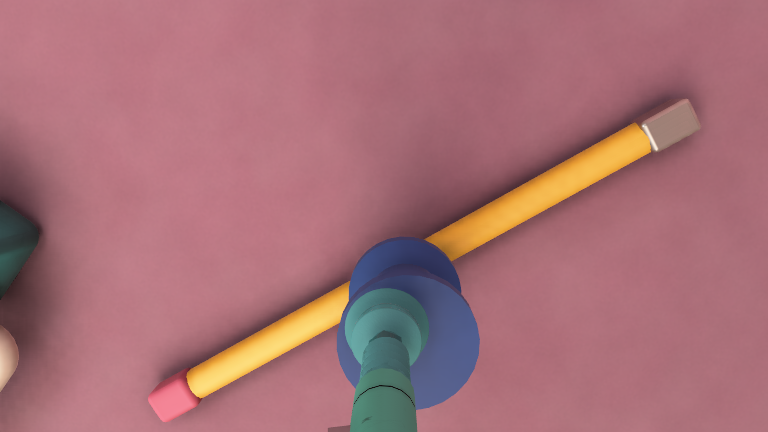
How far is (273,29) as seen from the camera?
1.034 ft

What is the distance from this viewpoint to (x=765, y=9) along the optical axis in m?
0.310

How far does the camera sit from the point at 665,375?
1.137 ft

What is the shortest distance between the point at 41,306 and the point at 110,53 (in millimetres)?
154

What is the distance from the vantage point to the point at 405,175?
32.8 centimetres

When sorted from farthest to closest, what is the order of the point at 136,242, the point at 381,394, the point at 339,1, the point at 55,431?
the point at 55,431, the point at 136,242, the point at 339,1, the point at 381,394

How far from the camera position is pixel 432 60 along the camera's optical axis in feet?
1.039

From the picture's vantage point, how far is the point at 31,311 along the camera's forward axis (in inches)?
13.60

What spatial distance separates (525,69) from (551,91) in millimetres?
19

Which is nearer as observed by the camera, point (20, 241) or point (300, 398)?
point (20, 241)

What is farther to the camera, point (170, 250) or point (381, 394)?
point (170, 250)

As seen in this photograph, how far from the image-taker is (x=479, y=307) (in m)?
0.341

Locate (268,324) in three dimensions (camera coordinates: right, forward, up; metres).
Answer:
(-0.068, 0.345, -0.064)

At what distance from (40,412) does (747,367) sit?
0.425m

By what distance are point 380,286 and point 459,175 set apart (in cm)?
12.3

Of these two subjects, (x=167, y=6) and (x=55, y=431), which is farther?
(x=55, y=431)

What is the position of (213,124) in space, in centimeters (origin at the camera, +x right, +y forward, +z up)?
(-9.5, 32.5, 5.1)

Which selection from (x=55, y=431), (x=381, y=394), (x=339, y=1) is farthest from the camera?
(x=55, y=431)

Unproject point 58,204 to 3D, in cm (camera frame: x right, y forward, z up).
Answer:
(-18.6, 33.4, 0.7)

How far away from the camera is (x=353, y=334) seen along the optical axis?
214mm

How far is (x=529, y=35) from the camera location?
0.314m

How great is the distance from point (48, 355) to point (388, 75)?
0.261 meters

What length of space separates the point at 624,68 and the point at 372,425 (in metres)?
0.255
